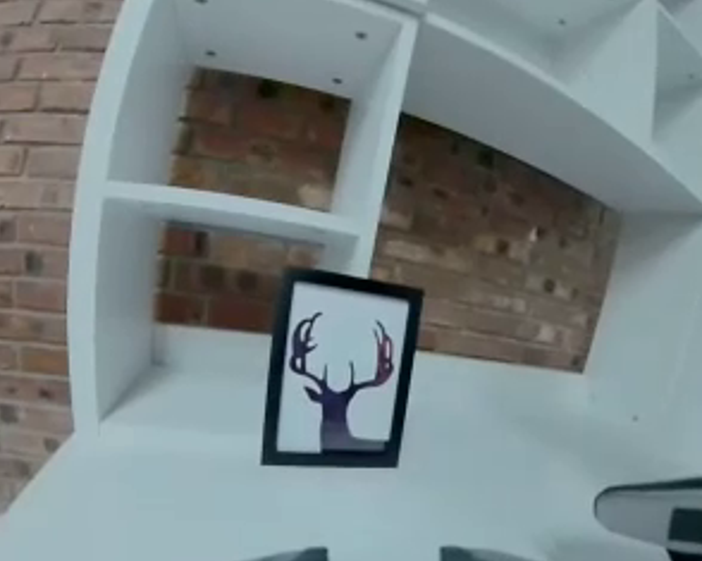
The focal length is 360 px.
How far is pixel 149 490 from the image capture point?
0.836 ft

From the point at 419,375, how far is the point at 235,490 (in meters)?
0.450

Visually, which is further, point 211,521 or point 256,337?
point 256,337

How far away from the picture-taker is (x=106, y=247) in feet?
1.119

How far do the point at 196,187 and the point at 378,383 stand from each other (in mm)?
481

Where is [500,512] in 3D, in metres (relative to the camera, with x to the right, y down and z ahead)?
(0.150, 0.228, 0.291)

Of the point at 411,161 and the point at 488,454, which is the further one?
the point at 411,161

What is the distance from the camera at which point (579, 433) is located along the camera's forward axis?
55.0 centimetres

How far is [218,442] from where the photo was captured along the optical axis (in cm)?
35.2

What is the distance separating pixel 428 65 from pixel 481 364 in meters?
0.540

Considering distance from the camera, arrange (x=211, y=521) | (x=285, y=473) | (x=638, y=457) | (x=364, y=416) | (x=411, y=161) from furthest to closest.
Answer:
(x=411, y=161), (x=638, y=457), (x=364, y=416), (x=285, y=473), (x=211, y=521)

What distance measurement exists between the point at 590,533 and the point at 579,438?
1.046 feet

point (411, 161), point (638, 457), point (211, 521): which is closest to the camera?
point (211, 521)

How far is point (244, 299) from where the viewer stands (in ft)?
2.168

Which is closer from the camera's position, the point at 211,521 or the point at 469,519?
the point at 211,521

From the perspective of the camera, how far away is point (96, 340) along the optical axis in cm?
33.1

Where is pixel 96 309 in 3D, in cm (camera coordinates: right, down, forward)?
(-25.4, 1.7, 32.9)

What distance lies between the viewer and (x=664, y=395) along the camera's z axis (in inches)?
22.49

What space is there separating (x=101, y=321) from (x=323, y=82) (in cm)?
45.0

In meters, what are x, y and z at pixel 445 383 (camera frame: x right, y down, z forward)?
(0.187, 0.200, 0.675)

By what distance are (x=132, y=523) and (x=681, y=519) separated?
365mm

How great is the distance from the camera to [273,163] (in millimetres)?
660

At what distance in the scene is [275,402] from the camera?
1.119 ft
